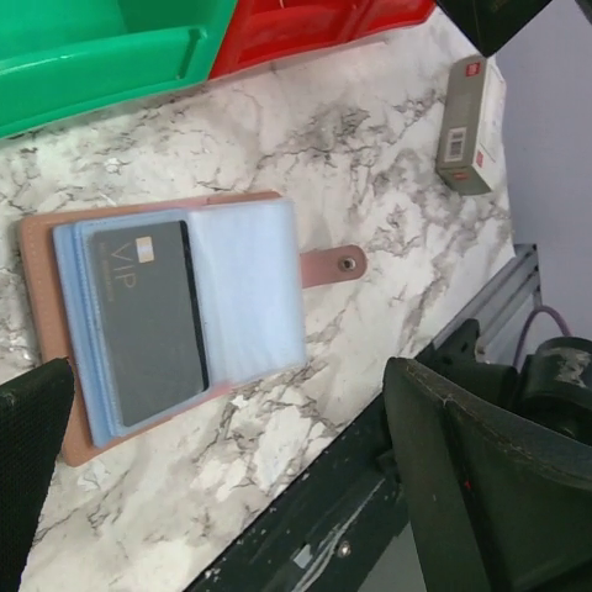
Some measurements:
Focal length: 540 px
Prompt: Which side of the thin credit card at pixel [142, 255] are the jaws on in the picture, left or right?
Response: right

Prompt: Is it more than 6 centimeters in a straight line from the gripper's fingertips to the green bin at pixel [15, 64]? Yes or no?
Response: Yes.

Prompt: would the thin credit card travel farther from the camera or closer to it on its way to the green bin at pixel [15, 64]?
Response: closer

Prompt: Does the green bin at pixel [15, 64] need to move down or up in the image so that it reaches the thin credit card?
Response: down

